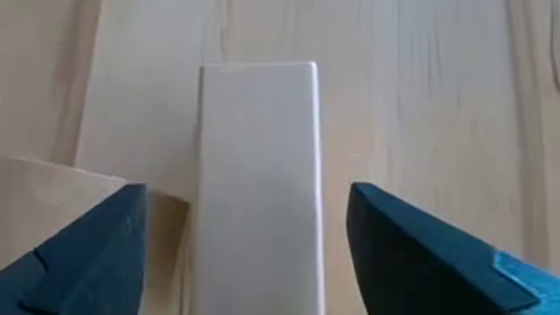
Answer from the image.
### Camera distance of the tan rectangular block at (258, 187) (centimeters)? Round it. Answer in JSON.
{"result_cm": 12}

